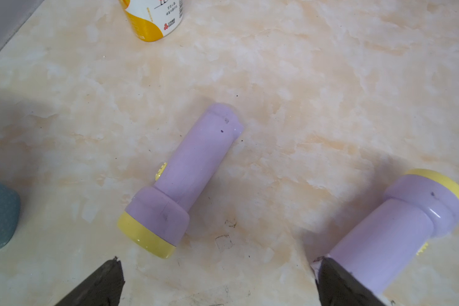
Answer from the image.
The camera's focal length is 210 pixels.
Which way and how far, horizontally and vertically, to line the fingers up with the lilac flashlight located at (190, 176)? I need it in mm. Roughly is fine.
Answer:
Left by 20 mm, then up by 3 mm
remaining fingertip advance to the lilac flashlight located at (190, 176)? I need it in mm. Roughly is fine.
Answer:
73 mm
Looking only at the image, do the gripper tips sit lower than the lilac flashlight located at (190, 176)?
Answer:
Yes
